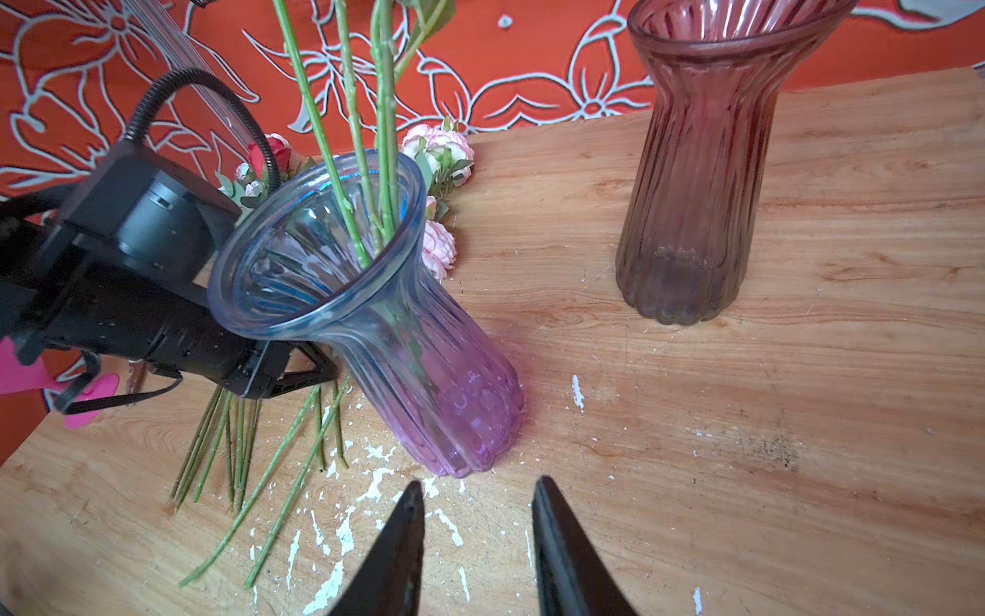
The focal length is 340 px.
Which horizontal direction in the frame leads the rose stem at pixel (289, 503) to the vase at pixel (720, 50)?
right
Is the rose stem at pixel (289, 503) down or up from the vase at pixel (720, 50), going by the image?
down
The vase at pixel (720, 50) stays put while the rose stem at pixel (289, 503) is moved to it. Is that move closer to the camera or farther from the camera?
closer
